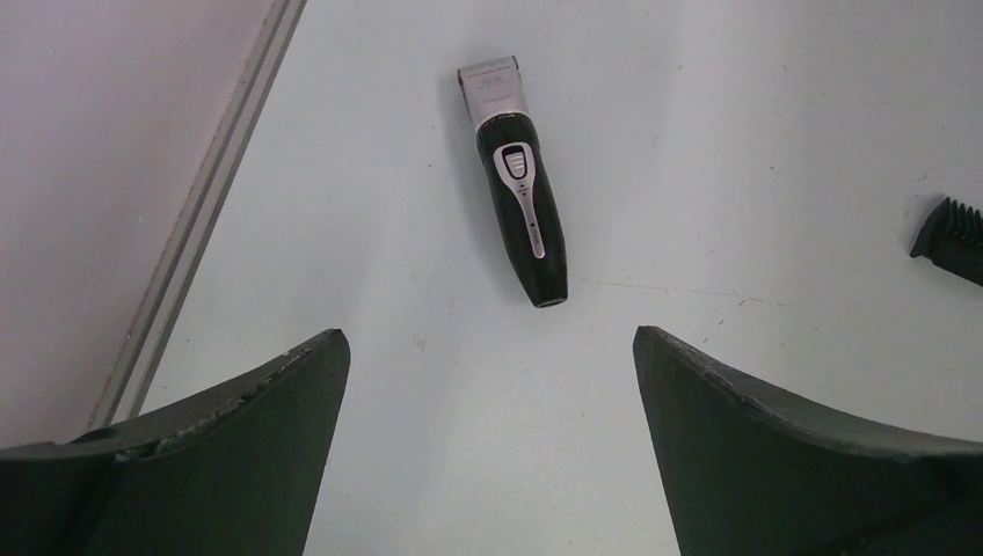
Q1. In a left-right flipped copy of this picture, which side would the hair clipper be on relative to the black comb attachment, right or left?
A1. right

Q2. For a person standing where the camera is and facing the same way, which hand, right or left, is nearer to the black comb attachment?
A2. right

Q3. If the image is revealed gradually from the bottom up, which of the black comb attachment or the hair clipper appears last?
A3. the hair clipper

